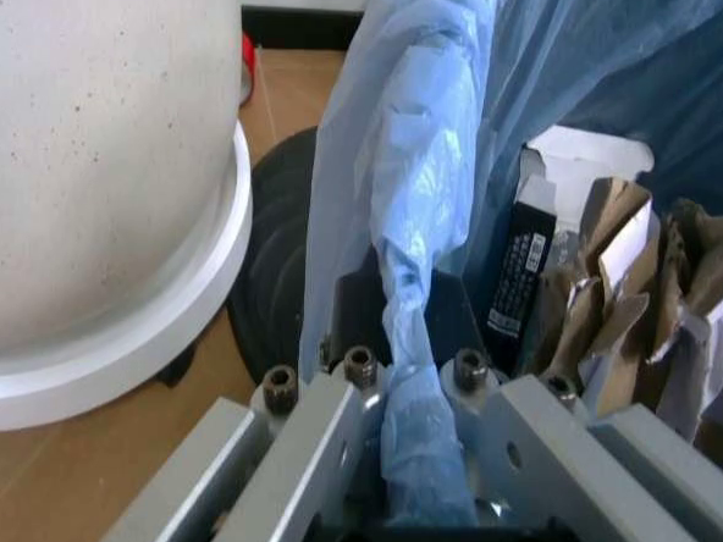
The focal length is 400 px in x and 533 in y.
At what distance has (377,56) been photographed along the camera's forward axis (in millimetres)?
127

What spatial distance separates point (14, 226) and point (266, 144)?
432 mm

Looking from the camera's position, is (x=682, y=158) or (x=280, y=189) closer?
(x=682, y=158)

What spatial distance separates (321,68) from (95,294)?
0.576 metres

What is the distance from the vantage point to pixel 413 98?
10.9 cm

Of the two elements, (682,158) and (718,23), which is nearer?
(718,23)

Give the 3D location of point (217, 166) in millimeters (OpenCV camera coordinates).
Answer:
(-121, -66, 329)

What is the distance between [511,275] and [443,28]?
104 millimetres

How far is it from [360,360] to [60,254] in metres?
0.237

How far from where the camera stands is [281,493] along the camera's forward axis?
0.066m

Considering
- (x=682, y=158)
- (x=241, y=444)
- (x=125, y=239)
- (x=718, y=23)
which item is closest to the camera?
(x=241, y=444)

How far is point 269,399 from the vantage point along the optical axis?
0.310 ft

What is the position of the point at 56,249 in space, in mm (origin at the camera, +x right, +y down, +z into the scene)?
(-188, -10, 237)

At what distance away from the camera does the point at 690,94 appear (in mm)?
164

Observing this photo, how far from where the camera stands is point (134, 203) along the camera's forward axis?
0.859 ft

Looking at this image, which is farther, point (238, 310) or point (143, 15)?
point (238, 310)

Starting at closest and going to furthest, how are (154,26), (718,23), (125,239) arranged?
(718,23), (154,26), (125,239)

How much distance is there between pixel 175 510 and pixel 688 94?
0.706 feet

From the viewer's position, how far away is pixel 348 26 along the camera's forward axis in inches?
30.59

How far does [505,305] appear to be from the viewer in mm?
191

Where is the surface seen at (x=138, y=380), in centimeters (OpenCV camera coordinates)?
(-20.5, 7.6, 35.8)

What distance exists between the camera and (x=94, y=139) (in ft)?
0.724

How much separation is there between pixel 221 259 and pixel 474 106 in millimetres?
325
